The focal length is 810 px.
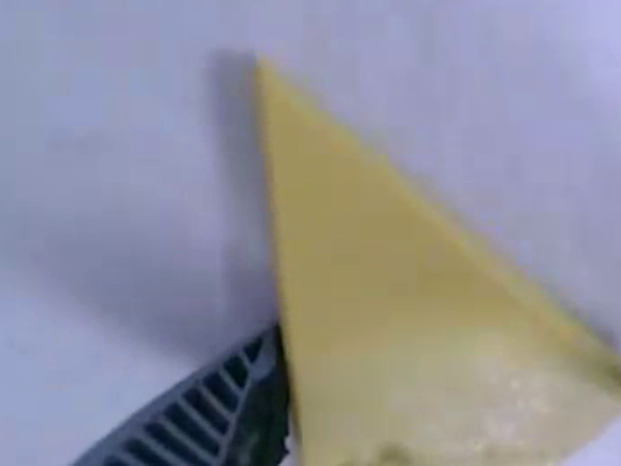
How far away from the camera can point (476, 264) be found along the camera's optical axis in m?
0.11

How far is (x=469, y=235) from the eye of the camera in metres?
0.11

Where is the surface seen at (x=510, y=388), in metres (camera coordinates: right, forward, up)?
(0.029, 0.118, -0.023)

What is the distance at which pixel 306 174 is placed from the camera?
107mm

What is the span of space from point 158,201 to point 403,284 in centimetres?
3.5

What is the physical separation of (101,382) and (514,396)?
61 mm

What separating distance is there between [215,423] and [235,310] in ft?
0.06

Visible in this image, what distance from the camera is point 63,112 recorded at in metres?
0.10

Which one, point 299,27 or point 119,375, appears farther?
point 119,375

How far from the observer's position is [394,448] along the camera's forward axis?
0.406 feet

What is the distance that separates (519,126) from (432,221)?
0.67 inches

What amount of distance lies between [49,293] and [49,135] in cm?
2.3

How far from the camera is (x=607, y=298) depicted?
0.373ft

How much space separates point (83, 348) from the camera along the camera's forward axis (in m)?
0.12

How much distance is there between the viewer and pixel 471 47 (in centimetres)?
9.9

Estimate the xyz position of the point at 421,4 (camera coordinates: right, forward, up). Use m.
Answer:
(0.013, 0.097, 0.028)

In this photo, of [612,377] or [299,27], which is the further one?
[612,377]

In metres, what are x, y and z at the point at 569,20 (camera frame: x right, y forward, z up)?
(0.032, 0.098, 0.026)

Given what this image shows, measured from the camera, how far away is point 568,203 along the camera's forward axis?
10.8 centimetres
